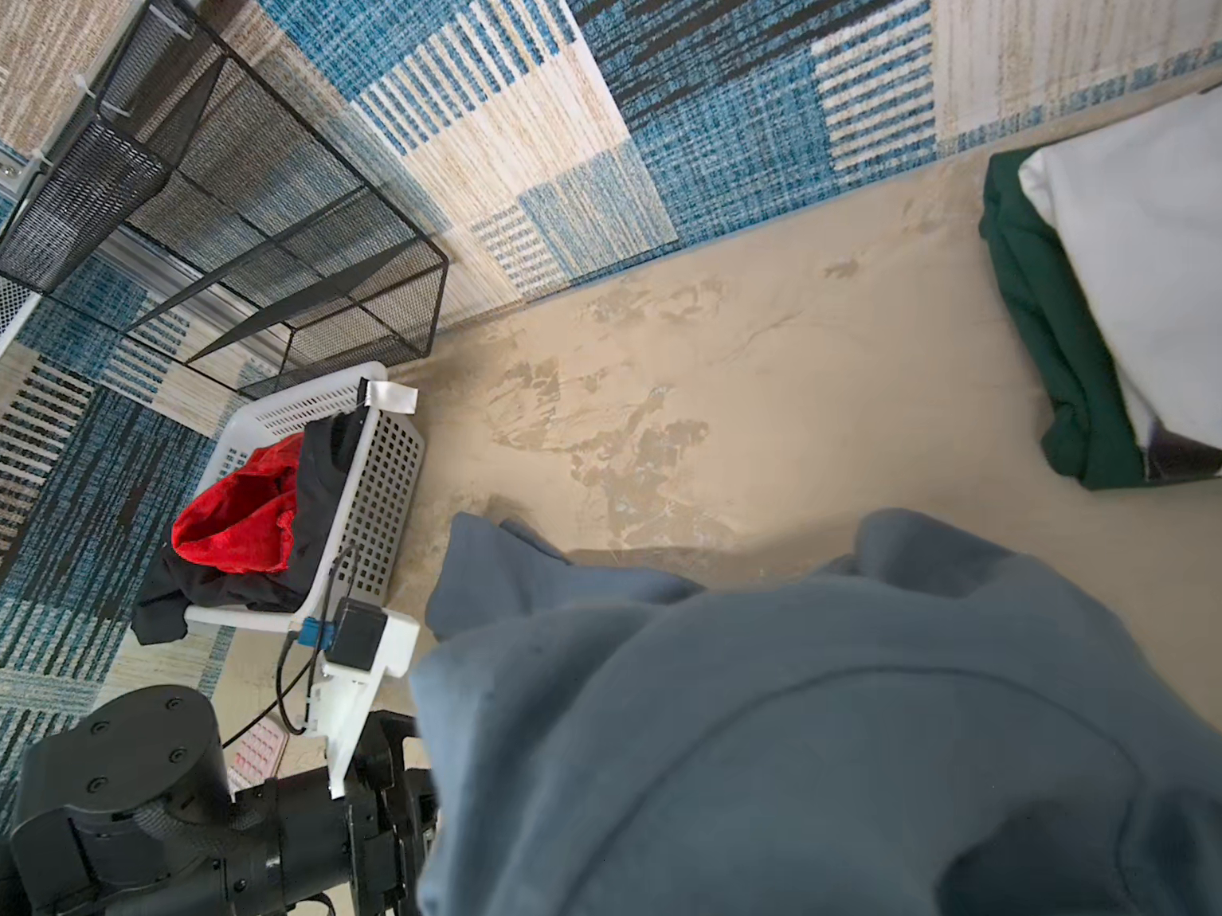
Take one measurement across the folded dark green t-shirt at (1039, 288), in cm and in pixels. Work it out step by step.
True size ≈ 20.1 cm
Edges: (995, 154), (1105, 489)
Size in pixels = sqrt((1105 - 995)^2 + (489 - 154)^2) = 353 px
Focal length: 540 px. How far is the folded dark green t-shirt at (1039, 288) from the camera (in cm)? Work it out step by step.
Distance = focal length * true size / size in pixels = 540 * 20.1 / 353 = 30.7 cm
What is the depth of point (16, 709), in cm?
59.5
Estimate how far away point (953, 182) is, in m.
0.391
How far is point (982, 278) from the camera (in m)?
0.354
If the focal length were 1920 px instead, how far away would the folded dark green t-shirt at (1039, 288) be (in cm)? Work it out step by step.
Distance = focal length * true size / size in pixels = 1920 * 20.1 / 353 = 109.3 cm
